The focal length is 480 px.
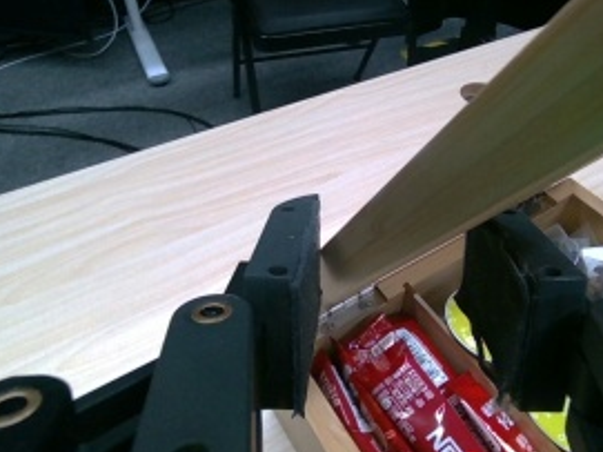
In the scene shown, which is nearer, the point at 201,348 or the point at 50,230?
the point at 201,348

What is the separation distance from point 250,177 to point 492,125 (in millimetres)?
371

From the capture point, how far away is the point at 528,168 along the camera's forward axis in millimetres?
57

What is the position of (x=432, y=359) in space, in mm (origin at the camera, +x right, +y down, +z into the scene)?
(61, 61, 217)

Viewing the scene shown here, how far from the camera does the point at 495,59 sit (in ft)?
1.831

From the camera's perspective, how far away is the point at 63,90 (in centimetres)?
165.7

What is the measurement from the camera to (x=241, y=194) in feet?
1.339

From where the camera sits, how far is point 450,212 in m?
0.072

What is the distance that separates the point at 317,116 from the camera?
1.581 feet

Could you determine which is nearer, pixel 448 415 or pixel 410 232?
pixel 410 232

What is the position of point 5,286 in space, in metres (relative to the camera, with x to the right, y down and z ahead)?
(-0.200, 0.041, 0.353)

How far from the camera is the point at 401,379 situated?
21.1 cm

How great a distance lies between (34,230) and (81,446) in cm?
36.6

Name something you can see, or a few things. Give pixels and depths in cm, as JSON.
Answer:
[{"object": "lid", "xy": [570, 103], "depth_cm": 4.9}]

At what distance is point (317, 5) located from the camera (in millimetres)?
1139

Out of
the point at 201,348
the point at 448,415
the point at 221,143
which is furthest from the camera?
the point at 221,143

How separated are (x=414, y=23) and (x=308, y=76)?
1.853ft

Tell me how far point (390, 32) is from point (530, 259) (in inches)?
47.53
